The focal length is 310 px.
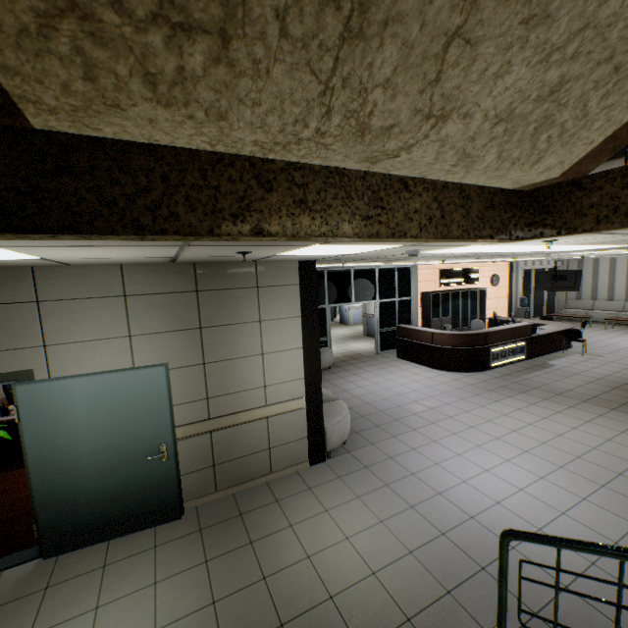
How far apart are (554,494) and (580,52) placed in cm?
511

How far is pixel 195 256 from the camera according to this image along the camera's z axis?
10.1 ft

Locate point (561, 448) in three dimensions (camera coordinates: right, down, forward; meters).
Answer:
(4.11, 2.24, 5.21)

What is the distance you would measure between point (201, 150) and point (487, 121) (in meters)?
1.07

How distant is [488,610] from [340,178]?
383cm

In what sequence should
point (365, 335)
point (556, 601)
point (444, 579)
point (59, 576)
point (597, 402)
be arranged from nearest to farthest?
point (556, 601) → point (444, 579) → point (59, 576) → point (597, 402) → point (365, 335)

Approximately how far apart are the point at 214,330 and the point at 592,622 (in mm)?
4701

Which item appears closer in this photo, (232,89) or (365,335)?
(232,89)

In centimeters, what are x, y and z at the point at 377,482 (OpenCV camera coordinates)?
(93, 247, 461)

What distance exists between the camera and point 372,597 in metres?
2.98

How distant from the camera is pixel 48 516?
3.51 meters

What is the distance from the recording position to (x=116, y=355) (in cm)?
376

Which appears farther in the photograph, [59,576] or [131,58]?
[59,576]

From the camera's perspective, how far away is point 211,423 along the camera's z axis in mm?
4289

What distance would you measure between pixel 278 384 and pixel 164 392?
1573 mm

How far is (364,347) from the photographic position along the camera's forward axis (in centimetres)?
1305

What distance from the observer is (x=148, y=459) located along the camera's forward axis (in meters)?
3.83

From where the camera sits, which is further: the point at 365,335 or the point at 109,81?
the point at 365,335

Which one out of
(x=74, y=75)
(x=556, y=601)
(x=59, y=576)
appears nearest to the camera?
(x=74, y=75)

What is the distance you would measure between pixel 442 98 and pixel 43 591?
17.1 ft

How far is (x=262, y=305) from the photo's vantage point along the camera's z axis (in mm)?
4520

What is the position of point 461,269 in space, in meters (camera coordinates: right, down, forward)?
(6.33, -1.91, 13.46)

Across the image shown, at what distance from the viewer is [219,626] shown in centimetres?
279
